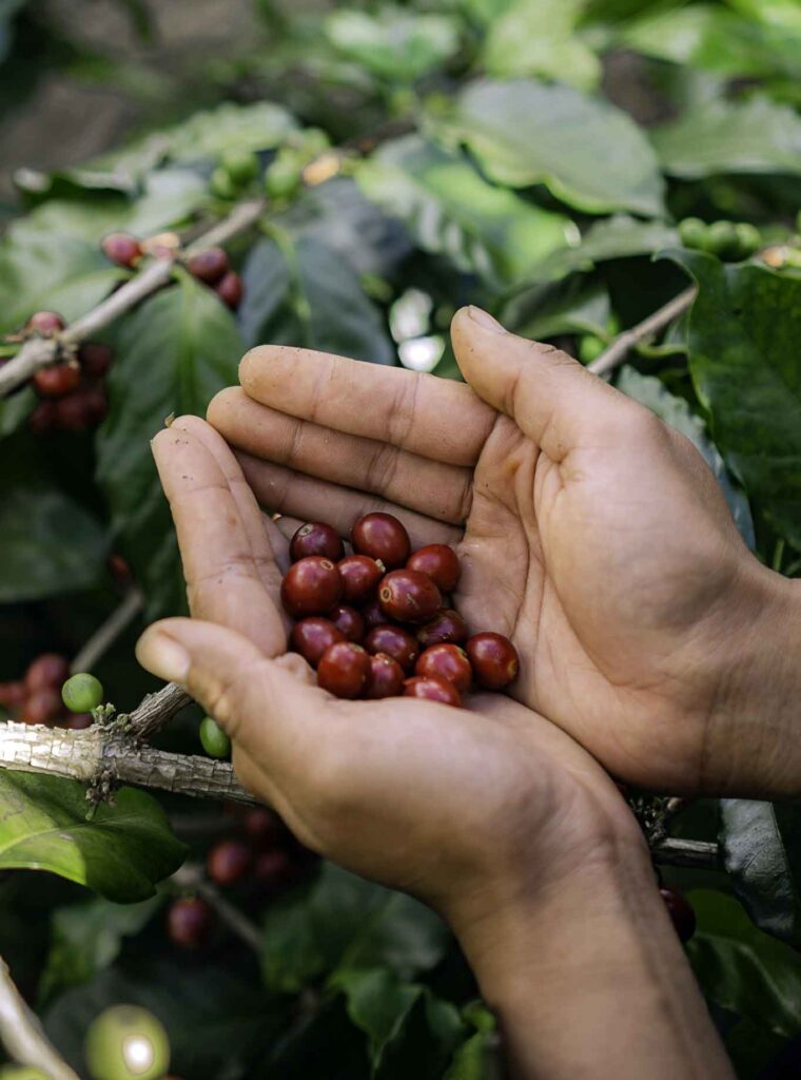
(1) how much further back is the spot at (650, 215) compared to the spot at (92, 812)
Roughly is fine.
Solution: Behind the spot at (92, 812), at a greater camera distance, sits the spot at (650, 215), by 5 inches.
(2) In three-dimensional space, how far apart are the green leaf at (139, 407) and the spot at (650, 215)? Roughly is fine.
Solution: The segment joining the green leaf at (139, 407) and the spot at (650, 215) has a length of 7 inches.
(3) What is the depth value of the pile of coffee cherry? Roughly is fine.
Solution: The depth at the pile of coffee cherry is 16 inches.
